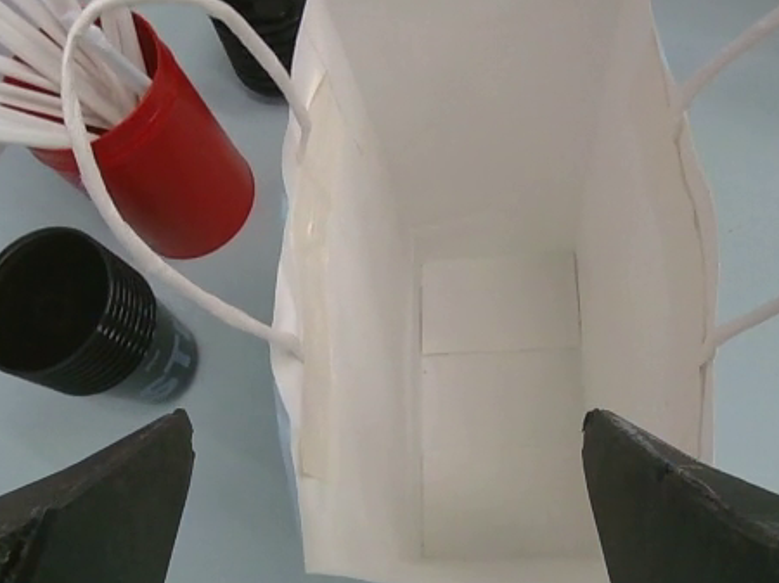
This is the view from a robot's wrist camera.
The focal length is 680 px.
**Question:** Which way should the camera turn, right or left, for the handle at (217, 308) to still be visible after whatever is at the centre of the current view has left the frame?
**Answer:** left

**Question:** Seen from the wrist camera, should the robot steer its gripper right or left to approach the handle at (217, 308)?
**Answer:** left

